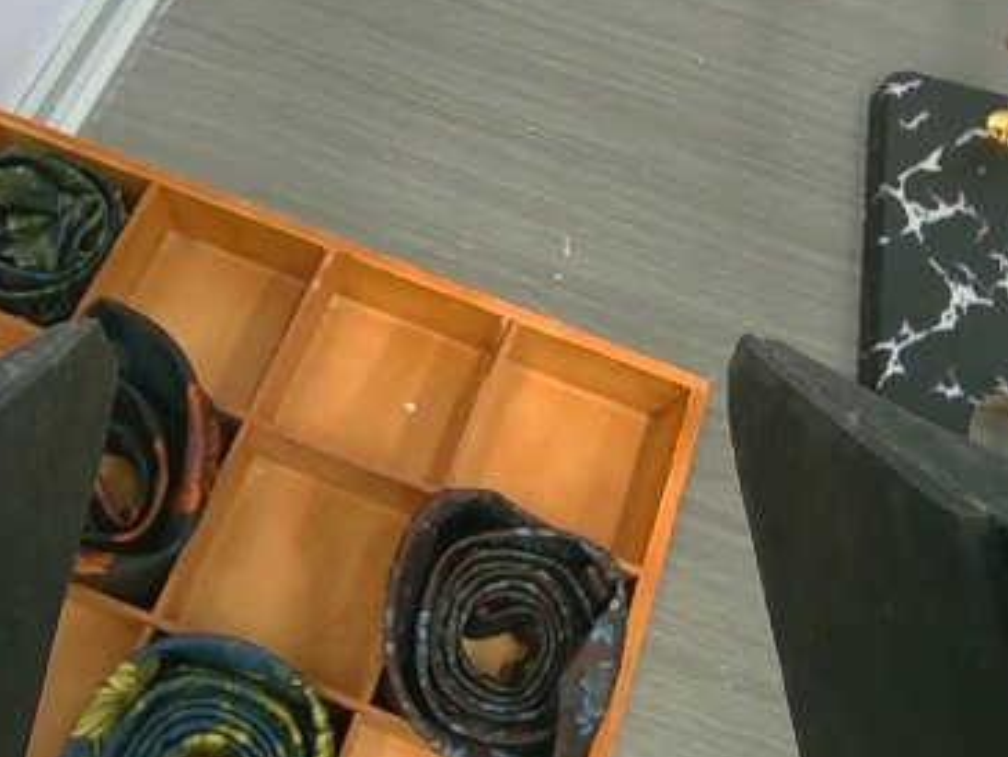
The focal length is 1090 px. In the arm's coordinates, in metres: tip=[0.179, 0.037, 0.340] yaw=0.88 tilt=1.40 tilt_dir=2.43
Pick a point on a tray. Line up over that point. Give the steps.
Tray: pixel (382, 385)
Going straight down, the gripper lands at: (342, 674)
Gap right in the picture: about 0.012 m
Gap up in the picture: about 0.122 m
Picture right, in the arm's axes = (cos(yaw), sin(yaw)) = (cos(0.88), sin(0.88)) = (0.637, 0.771)
Picture up, in the arm's axes = (-sin(yaw), cos(yaw)) = (-0.771, 0.637)
Move = gap right * picture right + gap up * picture up = 0.012 * (0.637, 0.771) + 0.122 * (-0.771, 0.637) = (-0.086, 0.087) m
Target = tip + move = (0.179, 0.037) + (-0.086, 0.087) = (0.093, 0.124) m
Length of the move = sqrt((-0.086)^2 + 0.087^2) = 0.122 m
Already lined up (within 0.02 m)? 0.122 >= 0.02, so no
